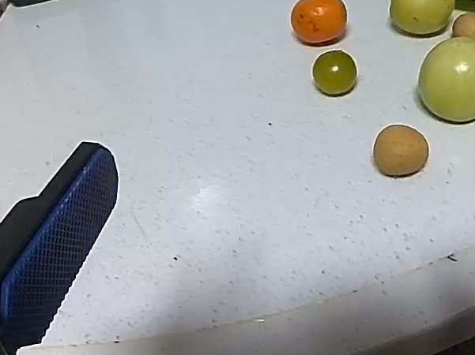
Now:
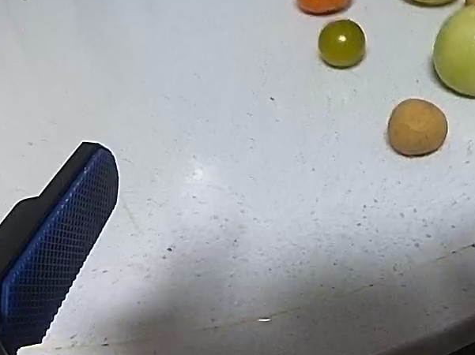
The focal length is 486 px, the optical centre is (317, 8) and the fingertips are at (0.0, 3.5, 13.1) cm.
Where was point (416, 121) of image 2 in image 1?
[399, 145]
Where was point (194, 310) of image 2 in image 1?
[196, 312]
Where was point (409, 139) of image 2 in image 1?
[392, 161]
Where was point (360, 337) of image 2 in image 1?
[344, 336]
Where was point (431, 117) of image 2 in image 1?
[414, 142]
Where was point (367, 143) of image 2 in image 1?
[355, 164]
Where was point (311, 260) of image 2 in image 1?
[302, 269]
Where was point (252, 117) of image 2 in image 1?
[250, 140]
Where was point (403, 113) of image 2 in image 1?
[387, 138]
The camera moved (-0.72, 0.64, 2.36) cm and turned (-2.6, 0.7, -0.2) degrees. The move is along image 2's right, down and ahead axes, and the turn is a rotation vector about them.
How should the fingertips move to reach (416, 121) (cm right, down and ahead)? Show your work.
Same point in image 1: (399, 145)
Lens distortion: small
With the camera's turn undone = (399, 145) rotated by (2.6, -0.7, 0.2) degrees = (392, 122)
Parallax in x = 392 − 416 = -24 px
Pixels from centre = 392 − 317 = 75 px
Depth = (focal length × move right − pixels from centre × move ahead) ÷ parallax = (486 × (-0.72) − 75 × 2.36) ÷ (-24) = (-349.92 − 177) ÷ (-24) = -526.92 ÷ (-24) = 22.0 cm
Right of the camera ≈ 4.6 cm
Down from the camera ≈ 5.3 cm
From the fingertips = (right, down, depth) − fingertips = (4.6, 5.3, 22.0) − (0.0, 3.5, 13.1) = (4.6, 1.8, 8.9) cm
Between the fingers? no
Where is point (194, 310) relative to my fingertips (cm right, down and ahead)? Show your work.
Same point in image 1: (196, 312)
Lens distortion: too large to triangulate
Estimated depth ≈ 15.7 cm
Right of the camera ≈ -4.8 cm
Down from the camera ≈ 11.7 cm
From the fingertips = (right, down, depth) − fingertips = (-4.8, 11.7, 15.7) − (0.0, 3.5, 13.1) = (-4.8, 8.2, 2.6) cm
Between the fingers? no
